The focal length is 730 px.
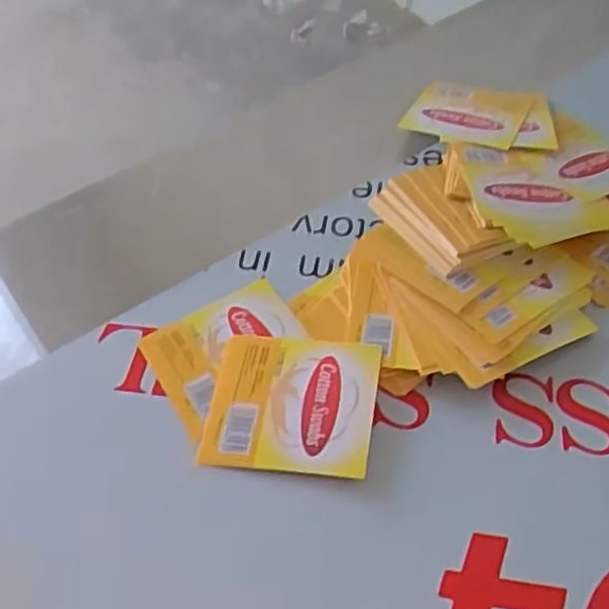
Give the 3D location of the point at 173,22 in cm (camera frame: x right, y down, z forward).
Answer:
(-21.9, -47.2, 123.9)

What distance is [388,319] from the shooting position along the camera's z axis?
8.11 inches

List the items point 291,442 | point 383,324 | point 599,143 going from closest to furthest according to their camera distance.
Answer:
point 291,442
point 383,324
point 599,143

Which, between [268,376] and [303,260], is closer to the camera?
[268,376]

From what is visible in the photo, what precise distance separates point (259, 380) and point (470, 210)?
0.083m

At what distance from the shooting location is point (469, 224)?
218mm

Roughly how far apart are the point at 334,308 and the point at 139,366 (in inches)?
2.30

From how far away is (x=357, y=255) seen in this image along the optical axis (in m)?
0.225

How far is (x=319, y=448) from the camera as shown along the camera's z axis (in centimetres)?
18.4

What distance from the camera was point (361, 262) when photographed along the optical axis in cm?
22.3

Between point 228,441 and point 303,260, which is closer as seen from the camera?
point 228,441

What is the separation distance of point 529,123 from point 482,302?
8.7cm

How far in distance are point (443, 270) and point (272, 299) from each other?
0.168 ft

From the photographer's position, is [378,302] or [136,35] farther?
[136,35]

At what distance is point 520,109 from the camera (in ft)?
0.866

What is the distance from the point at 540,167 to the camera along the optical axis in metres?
0.239

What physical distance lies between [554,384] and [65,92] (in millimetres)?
993

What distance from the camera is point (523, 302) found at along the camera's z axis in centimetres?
20.4

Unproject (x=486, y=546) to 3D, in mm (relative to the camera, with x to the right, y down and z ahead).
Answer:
(43, 57, 169)

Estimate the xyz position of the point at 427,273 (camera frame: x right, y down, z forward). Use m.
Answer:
(0.036, -0.009, 0.210)

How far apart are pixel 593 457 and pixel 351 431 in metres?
0.061

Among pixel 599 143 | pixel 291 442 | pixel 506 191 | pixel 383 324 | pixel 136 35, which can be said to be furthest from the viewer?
pixel 136 35

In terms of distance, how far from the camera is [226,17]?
1.210m
